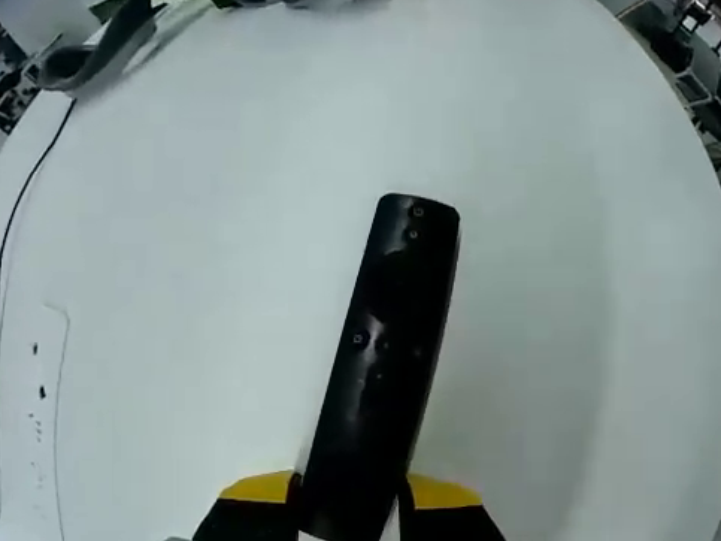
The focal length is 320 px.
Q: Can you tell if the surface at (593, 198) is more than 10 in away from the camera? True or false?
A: false
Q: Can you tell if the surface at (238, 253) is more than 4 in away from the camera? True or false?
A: true
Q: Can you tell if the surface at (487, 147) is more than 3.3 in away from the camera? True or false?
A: true
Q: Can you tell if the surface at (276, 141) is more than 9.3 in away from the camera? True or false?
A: false
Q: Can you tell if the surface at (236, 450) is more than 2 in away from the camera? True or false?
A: true
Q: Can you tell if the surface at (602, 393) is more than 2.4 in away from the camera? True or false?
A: true
